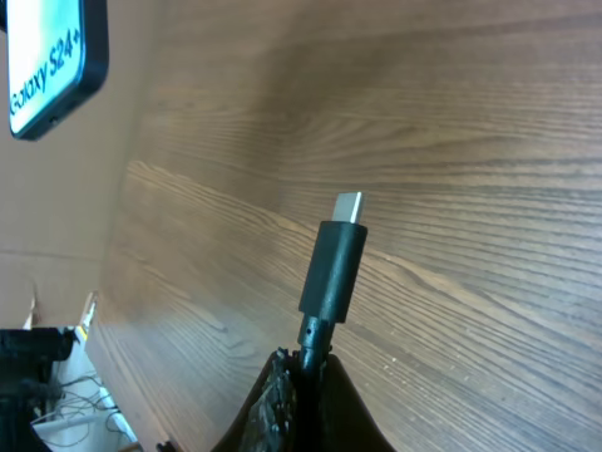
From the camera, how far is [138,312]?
723 mm

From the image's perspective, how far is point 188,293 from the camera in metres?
0.611

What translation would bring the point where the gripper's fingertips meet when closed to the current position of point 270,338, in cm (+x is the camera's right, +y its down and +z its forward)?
(-3.8, 9.5, 37.6)

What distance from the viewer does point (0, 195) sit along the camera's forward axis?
2.396 ft

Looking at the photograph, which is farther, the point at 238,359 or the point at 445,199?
the point at 238,359

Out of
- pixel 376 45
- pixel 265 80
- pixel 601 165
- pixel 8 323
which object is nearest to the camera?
pixel 601 165

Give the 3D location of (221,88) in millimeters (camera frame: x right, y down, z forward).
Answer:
(-122, -211, 627)

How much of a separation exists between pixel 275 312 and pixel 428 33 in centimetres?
33.1

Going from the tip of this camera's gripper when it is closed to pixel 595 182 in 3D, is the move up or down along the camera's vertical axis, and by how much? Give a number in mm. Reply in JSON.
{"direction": "up", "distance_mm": 63}

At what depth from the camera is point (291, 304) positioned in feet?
1.492

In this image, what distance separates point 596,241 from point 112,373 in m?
0.792

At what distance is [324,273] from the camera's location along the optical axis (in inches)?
3.54

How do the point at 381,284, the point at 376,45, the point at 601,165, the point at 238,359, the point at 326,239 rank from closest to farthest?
the point at 326,239 → the point at 601,165 → the point at 381,284 → the point at 376,45 → the point at 238,359

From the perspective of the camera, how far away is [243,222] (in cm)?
53.7

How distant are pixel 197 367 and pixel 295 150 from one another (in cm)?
32.7

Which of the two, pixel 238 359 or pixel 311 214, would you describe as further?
pixel 238 359

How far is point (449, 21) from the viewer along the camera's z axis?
36.0 cm

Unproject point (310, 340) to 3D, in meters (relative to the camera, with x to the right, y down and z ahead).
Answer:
(0.002, 0.024, 0.087)

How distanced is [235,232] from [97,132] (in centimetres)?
44.8

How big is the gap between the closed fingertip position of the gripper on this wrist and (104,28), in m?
0.113

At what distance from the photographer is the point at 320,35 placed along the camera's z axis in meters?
0.482

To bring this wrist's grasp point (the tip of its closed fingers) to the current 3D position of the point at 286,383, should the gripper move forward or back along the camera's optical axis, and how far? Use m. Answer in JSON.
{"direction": "back", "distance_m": 0.021}

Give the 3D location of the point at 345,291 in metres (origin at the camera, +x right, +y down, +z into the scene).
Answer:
(0.010, 0.014, 0.089)

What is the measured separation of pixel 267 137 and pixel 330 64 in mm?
122

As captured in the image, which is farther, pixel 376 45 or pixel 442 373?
pixel 376 45

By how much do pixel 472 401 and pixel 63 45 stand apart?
32.7 centimetres

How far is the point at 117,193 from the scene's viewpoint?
0.856m
